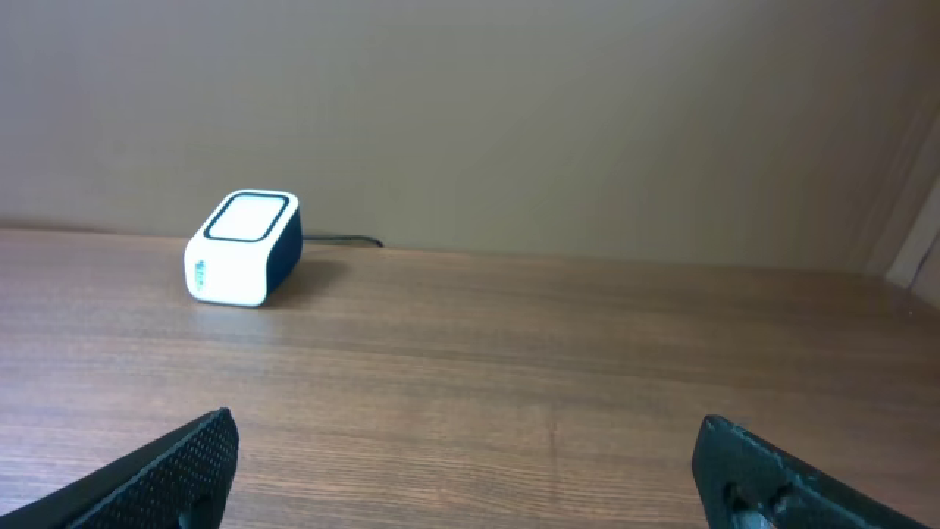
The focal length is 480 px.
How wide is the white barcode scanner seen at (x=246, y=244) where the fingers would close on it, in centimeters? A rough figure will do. I'd say 12 cm.
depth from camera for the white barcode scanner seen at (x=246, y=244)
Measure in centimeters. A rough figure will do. Close to 48 cm.
